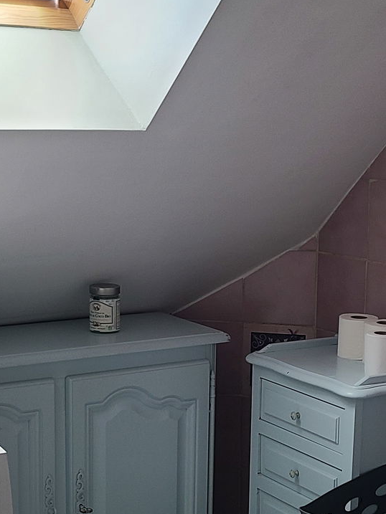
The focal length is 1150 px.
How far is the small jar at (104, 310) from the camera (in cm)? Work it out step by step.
Edge pixels: (104, 282), (104, 333)
Physical span ~ 12.5 cm
Span in the image = 333 - 282 = 51 px
Depth = focal length * physical span / span in the image = 1150 * 12.5 / 51 = 281.9 cm
